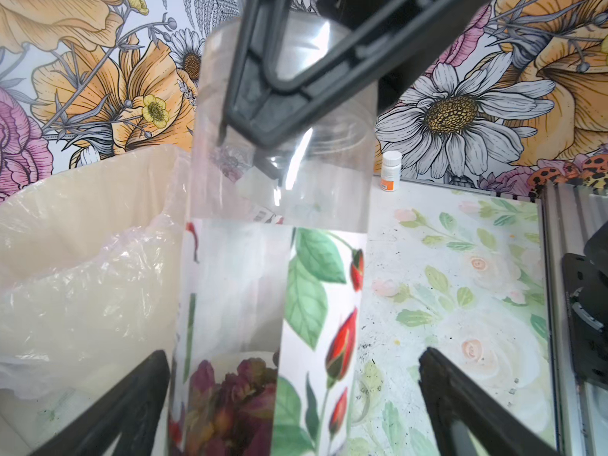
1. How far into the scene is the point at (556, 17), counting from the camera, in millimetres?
427mm
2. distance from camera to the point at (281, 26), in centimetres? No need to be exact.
6cm
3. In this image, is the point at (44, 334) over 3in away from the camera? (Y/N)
Y
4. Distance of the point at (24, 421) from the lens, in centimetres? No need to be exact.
37cm
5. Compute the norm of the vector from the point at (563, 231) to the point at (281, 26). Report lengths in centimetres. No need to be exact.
63cm
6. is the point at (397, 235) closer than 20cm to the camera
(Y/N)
N
